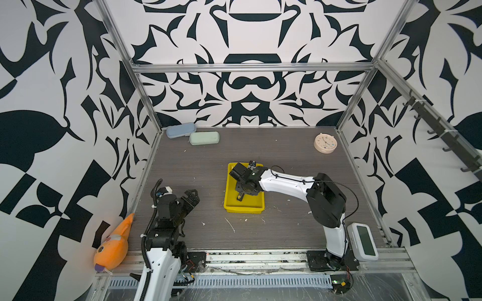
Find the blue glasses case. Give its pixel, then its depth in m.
(177, 130), 1.190 m
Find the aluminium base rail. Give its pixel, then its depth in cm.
(218, 261), 76.5 cm
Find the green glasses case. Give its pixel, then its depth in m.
(199, 138), 1.143 m
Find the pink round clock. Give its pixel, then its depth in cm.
(324, 143), 112.1 cm
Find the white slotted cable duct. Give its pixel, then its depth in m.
(299, 282), 0.714 m
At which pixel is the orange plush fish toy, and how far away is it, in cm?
(111, 252), 68.9 cm
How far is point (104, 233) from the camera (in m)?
0.782
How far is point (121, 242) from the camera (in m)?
0.719
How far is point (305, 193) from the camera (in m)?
0.522
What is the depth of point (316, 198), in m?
0.491
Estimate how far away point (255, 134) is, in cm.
122.6
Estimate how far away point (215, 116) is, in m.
1.220
